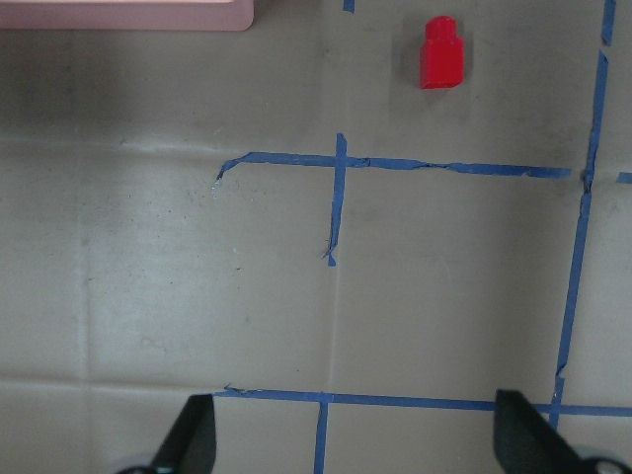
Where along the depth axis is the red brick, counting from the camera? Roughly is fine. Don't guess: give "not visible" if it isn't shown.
~40 cm

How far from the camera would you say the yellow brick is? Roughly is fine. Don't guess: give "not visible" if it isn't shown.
not visible

